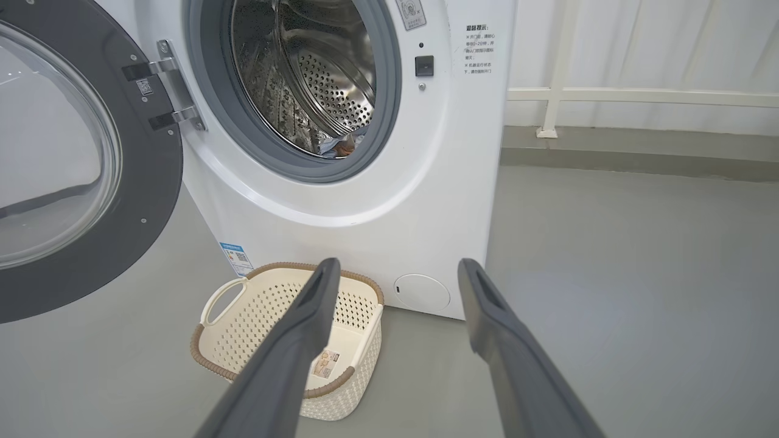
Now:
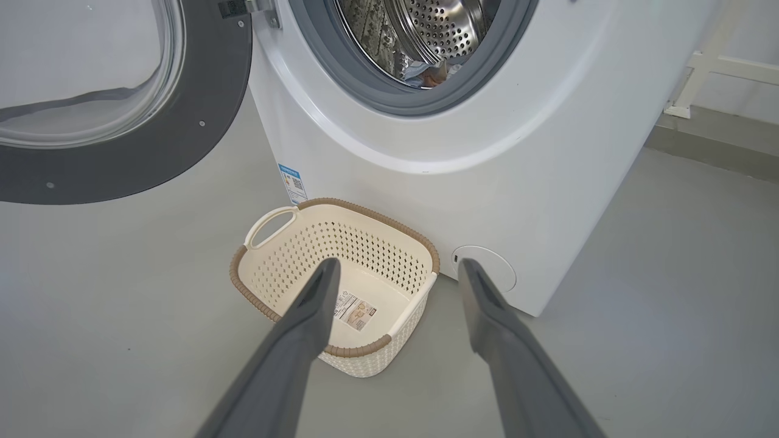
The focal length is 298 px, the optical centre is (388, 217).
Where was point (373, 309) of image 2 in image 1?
[336, 354]
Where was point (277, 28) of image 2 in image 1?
[203, 130]
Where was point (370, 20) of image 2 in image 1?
[282, 108]
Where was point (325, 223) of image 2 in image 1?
[275, 286]
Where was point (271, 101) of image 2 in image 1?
[206, 189]
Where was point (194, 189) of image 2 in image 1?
[132, 286]
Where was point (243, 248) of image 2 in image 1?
[200, 326]
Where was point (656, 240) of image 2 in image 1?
[554, 236]
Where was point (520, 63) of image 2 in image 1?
[399, 133]
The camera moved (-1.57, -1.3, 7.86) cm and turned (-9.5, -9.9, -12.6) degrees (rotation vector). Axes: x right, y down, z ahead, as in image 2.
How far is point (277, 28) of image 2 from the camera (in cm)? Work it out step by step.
Same point in image 1: (203, 130)
Lens distortion: small
Without the rotation = (203, 130) rotated by (9.5, 9.9, 12.6) degrees = (285, 50)
Parallax in y = 50 − 28 = 22 px
Pixels from centre = 50 − 217 = -167 px
Depth = (focal length × move down − pixels from centre × move ahead) ÷ parallax = (298 × (-1.3) − (-167) × 7.86) ÷ 22 = (-387.4 − (-1312.62)) ÷ 22 = 925.22 ÷ 22 = 42.1 cm
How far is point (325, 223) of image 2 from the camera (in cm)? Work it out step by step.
Same point in image 1: (275, 286)
Lens distortion: small
Without the rotation = (275, 286) rotated by (9.5, 9.9, 12.6) degrees = (326, 215)
Parallax in y = 215 − 223 = -8 px, too small to triangulate
Depth ≈ 54.7 cm
